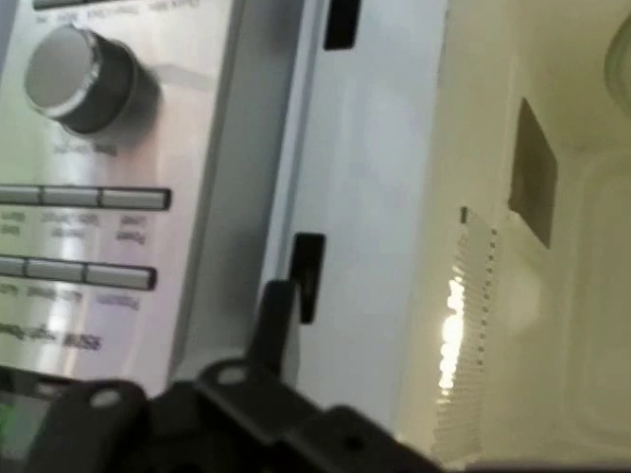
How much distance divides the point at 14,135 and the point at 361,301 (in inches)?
4.51

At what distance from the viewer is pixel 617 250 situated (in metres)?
0.450

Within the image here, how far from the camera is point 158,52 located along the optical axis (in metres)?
0.193

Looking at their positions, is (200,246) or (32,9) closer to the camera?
(200,246)

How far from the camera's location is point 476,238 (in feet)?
0.767

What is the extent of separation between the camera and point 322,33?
0.212 meters

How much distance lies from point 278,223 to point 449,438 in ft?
0.293

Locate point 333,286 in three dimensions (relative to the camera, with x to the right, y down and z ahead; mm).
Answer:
(5, 14, 194)

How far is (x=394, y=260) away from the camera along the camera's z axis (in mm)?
188

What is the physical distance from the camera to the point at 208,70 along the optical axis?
0.185m

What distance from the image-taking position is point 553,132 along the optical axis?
352mm

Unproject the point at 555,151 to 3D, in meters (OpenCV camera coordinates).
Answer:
(0.127, -0.045, 0.359)

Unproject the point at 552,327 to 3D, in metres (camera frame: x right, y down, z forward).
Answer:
(0.134, 0.052, 0.385)

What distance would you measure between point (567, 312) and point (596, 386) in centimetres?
5.6

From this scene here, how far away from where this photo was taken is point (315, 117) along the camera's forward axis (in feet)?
0.681

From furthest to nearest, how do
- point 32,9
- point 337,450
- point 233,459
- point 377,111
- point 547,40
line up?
point 547,40, point 32,9, point 377,111, point 233,459, point 337,450

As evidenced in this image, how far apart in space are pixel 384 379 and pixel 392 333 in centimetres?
1.2

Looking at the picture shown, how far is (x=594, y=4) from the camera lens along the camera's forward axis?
271 mm

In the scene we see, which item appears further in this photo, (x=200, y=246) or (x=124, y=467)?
(x=200, y=246)

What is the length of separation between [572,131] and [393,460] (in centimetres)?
36.1

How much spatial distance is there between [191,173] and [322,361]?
0.062 m

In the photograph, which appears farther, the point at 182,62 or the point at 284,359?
the point at 182,62

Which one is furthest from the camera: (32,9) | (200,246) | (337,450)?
(32,9)
